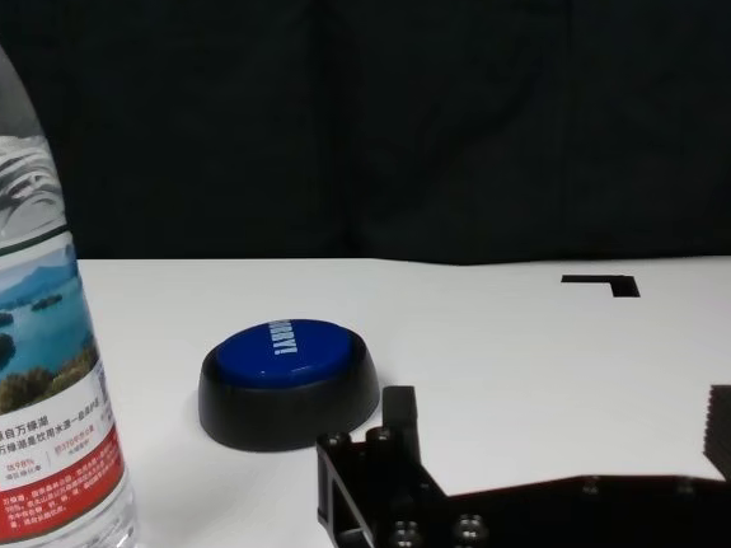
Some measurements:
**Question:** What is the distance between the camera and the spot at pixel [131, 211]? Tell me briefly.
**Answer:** About 62.9 centimetres.

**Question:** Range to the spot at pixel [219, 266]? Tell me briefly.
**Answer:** That's 61.8 centimetres.

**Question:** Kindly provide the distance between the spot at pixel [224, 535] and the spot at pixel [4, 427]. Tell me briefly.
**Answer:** I'd say 9.6 centimetres.

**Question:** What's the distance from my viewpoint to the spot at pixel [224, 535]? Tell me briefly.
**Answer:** Maybe 28.8 centimetres.

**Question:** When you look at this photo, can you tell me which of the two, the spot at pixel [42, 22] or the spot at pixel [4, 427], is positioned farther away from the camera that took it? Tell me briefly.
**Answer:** Probably the spot at pixel [42, 22].

